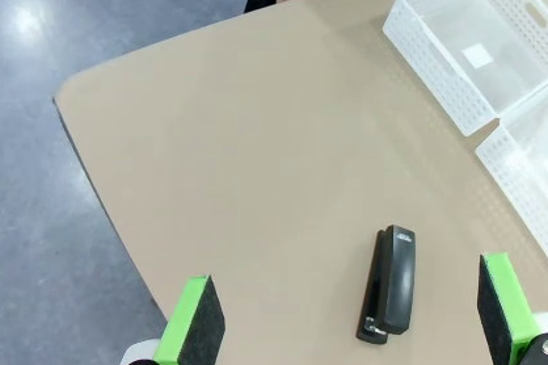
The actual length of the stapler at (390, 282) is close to 12.3 cm.
